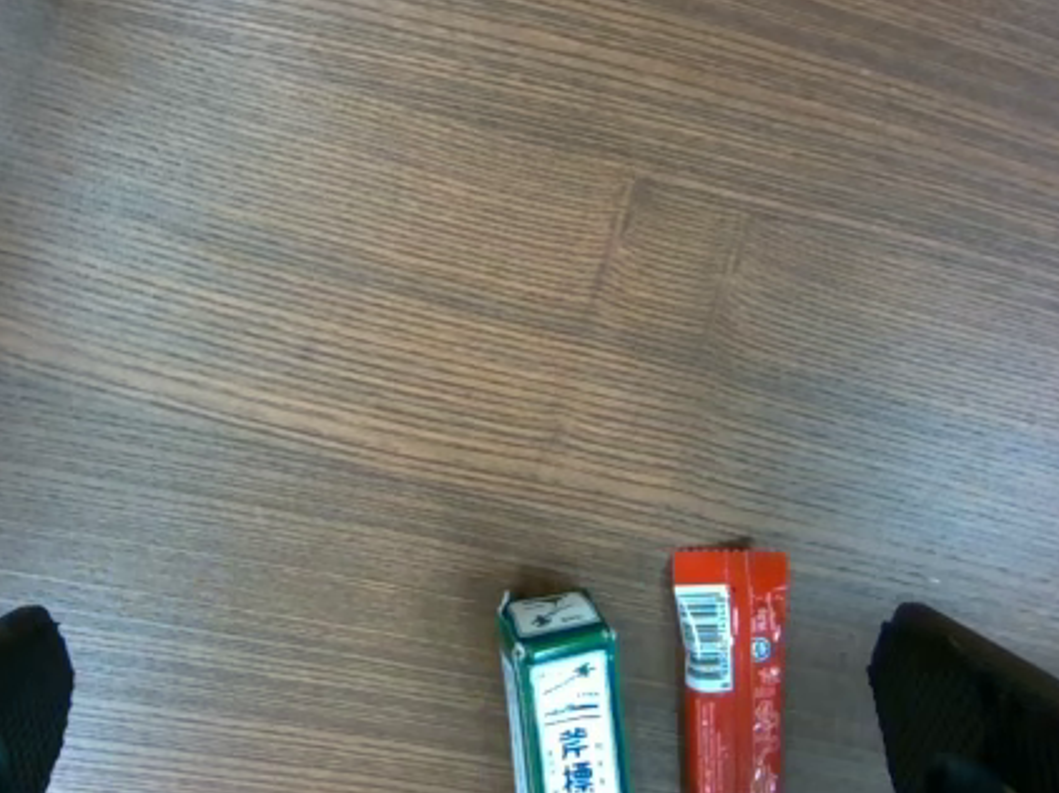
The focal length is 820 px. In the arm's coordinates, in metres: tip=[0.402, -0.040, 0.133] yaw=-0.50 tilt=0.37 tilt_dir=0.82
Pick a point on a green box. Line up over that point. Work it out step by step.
Green box: at (560, 646)
Spot straight below the gripper: (423, 430)
Error right in the picture ≈ 0.037 m
Error up in the picture ≈ -0.055 m
Picture right, in the arm's axes = (cos(yaw), sin(yaw)) = (cos(-0.50), sin(-0.50)) = (0.878, -0.479)
Picture up, in the arm's axes = (-sin(yaw), cos(yaw)) = (0.479, 0.878)
Move = error right × picture right + error up × picture up = 0.037 × (0.878, -0.479) + (-0.055) × (0.479, 0.878) = (0.006, -0.066) m
Goal = tip + move = (0.402, -0.040) + (0.006, -0.066) = (0.408, -0.106) m
Length of the move = √(0.006² + (-0.066)²) = 0.066 m
Lined up before moving (within 0.02 m)? 0.066 ≥ 0.02, so no
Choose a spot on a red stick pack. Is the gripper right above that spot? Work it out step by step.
Red stick pack: at (729, 578)
Spot straight below the gripper: (423, 430)
Error right in the picture ≈ 0.093 m
Error up in the picture ≈ -0.045 m
Picture right, in the arm's axes = (cos(yaw), sin(yaw)) = (cos(-0.50), sin(-0.50)) = (0.878, -0.479)
Picture up, in the arm's axes = (-sin(yaw), cos(yaw)) = (0.479, 0.878)
Move = error right × picture right + error up × picture up = 0.093 × (0.878, -0.479) + (-0.045) × (0.479, 0.878) = (0.060, -0.084) m
Goal = tip + move = (0.402, -0.040) + (0.060, -0.084) = (0.462, -0.124) m
Length of the move = √(0.060² + (-0.084)²) = 0.103 m
Lined up (within 0.02 m)? 0.103 ≥ 0.02, so no
